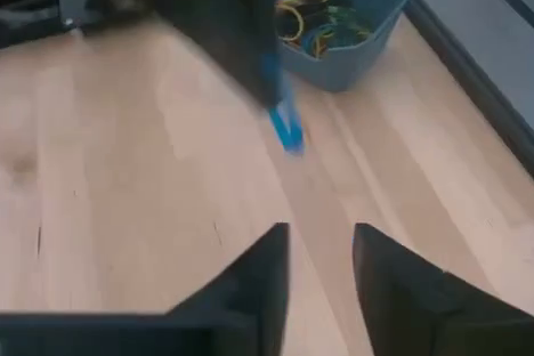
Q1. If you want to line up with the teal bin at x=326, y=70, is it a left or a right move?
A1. right

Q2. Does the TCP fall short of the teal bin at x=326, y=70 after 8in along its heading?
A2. Yep.

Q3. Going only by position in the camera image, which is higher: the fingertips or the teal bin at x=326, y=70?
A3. The teal bin at x=326, y=70.

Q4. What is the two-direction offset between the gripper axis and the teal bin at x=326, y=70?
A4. Right by 1.5in, up by 1.2in.

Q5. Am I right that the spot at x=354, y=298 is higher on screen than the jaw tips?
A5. Nope.

